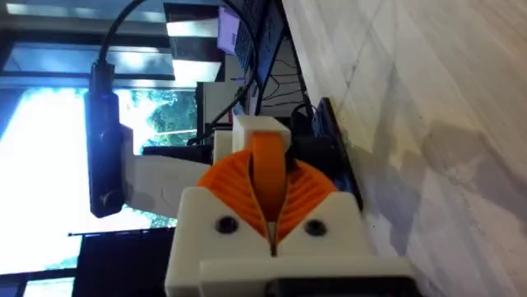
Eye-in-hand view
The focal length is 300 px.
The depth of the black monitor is 177.6 cm.
